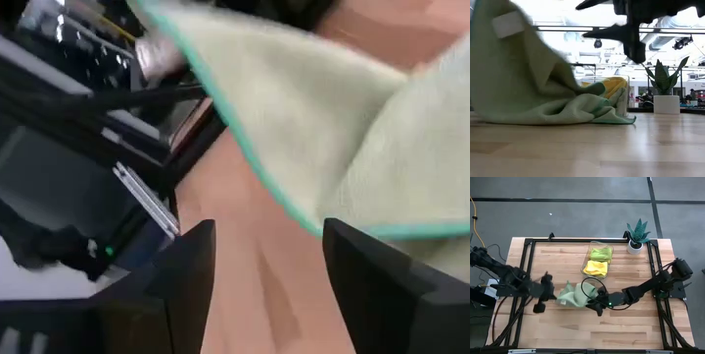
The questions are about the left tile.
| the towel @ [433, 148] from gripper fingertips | 11.1 centimeters |
